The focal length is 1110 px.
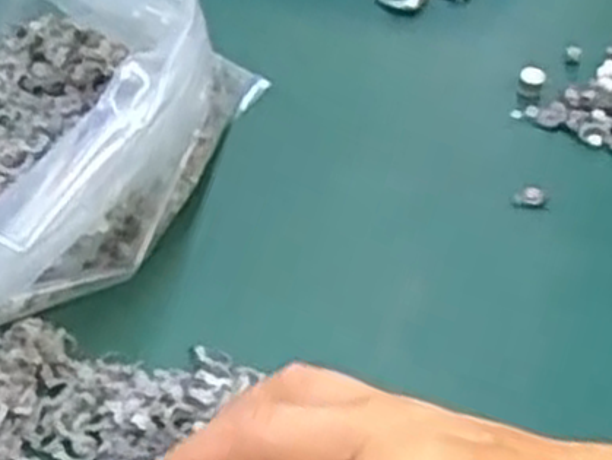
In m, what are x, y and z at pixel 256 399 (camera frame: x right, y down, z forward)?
(-0.013, 0.045, 0.299)

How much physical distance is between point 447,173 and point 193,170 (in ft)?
0.347

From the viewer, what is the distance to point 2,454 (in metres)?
0.349

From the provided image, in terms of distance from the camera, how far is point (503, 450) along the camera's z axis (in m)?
0.287

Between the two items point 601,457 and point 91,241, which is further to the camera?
point 91,241

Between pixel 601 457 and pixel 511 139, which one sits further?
pixel 511 139

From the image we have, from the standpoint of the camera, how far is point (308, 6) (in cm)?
51.6

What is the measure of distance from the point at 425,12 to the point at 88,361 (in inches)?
9.30

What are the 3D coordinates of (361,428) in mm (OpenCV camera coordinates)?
(14, 52, 290)

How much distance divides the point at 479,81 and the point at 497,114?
22 mm

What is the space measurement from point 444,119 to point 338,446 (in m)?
0.213

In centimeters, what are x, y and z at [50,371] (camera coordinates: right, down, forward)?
(-8.5, 4.7, 37.0)

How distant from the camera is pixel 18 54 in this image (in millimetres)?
423

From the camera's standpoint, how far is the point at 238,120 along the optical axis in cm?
46.8

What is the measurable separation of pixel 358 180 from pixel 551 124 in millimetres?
83

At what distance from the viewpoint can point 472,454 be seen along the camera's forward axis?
0.281 meters

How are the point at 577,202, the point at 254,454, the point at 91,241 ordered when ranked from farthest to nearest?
the point at 577,202
the point at 91,241
the point at 254,454

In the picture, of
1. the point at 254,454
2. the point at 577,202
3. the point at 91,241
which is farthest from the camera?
the point at 577,202

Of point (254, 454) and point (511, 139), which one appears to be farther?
point (511, 139)

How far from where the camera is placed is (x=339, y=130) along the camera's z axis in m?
0.462

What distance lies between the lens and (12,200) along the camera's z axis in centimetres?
31.6

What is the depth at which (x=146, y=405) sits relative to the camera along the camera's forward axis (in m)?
0.354

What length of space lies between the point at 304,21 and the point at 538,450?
0.271m
